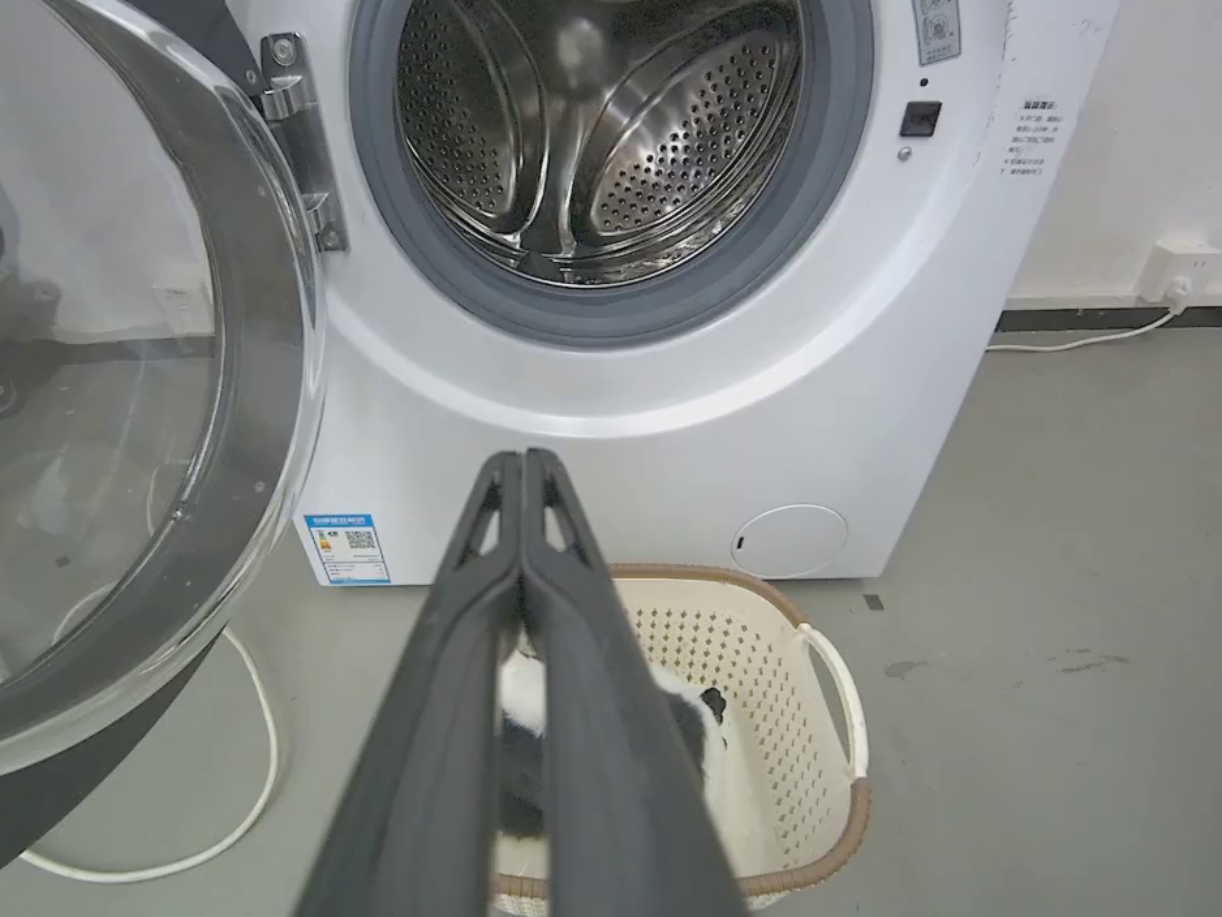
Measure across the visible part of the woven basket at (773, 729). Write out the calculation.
True size ≈ 22.8 cm
Endpoints: (707, 568), (833, 873)
Size in the image = √((833 - 707)² + (873 - 568)²) = 330 px
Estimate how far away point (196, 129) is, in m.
0.25
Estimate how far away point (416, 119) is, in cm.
45.6
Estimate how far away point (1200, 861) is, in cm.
46.5
